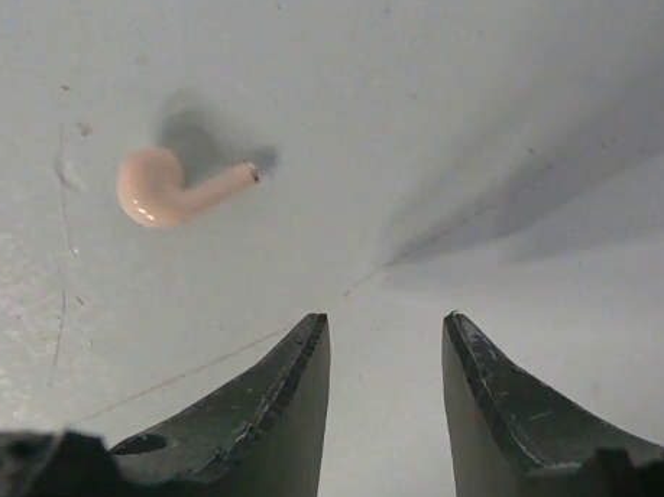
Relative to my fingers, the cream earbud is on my left.
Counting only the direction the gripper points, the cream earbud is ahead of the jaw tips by 2.4 centimetres.
